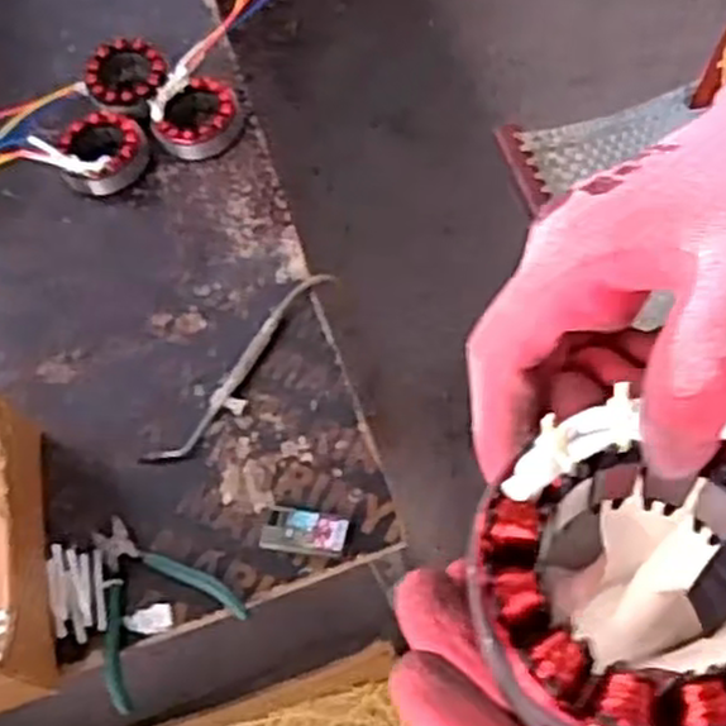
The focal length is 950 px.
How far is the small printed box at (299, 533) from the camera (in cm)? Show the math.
Edge pixels: (262, 525), (348, 541)
True span parallel to the image plane ≈ 7.1 cm
Span in the image = √((348 - 262)² + (541 - 525)²) = 87 px
Depth = focal length × true span / span in the image = 950 × 7.1 / 87 = 77.5 cm
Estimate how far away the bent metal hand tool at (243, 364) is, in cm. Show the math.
Edge pixels: (330, 275), (163, 465)
True span parallel to the image plane ≈ 22.9 cm
Span in the image = √((330 - 163)² + (465 - 275)²) = 253 px
Depth = focal length × true span / span in the image = 950 × 22.9 / 253 = 86.0 cm
